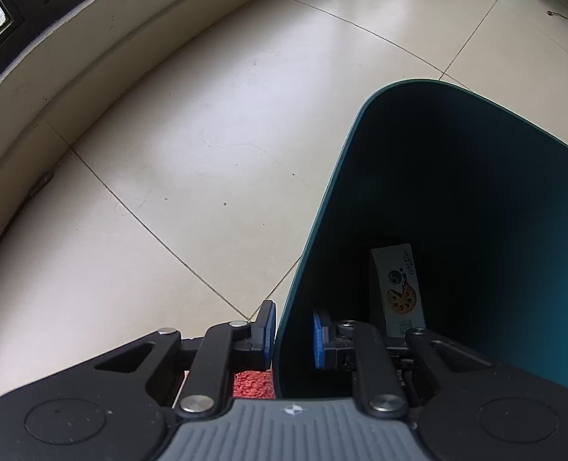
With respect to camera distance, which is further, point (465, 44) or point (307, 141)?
point (465, 44)

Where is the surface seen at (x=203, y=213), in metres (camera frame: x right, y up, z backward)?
(-0.121, 0.026, -0.483)

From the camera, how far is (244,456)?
48 millimetres

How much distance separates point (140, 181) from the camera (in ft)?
1.662

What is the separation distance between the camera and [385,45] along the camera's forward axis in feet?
1.964

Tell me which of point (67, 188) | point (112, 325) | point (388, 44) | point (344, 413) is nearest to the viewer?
point (344, 413)

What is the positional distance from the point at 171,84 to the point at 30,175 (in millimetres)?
345

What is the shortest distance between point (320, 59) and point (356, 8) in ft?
0.782

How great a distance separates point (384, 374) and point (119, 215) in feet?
1.684

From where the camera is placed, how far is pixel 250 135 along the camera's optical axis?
1.724ft

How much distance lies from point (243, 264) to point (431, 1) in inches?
33.75

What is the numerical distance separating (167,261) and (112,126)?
313mm

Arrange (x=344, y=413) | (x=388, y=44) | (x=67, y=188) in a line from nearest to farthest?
(x=344, y=413) < (x=67, y=188) < (x=388, y=44)

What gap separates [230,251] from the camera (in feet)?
1.517

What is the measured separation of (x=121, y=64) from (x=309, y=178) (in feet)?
1.495

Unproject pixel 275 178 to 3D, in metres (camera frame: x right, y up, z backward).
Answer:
(-0.014, 0.079, -0.497)

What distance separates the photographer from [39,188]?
0.519m

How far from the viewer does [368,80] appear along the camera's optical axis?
562 millimetres

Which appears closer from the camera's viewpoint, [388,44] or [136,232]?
[136,232]

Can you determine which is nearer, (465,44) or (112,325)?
(112,325)

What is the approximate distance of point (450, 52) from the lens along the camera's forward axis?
59.7 cm

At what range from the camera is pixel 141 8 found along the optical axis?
0.492 m

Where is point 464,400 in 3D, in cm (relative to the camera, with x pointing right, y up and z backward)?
(4.0, -3.8, -5.7)
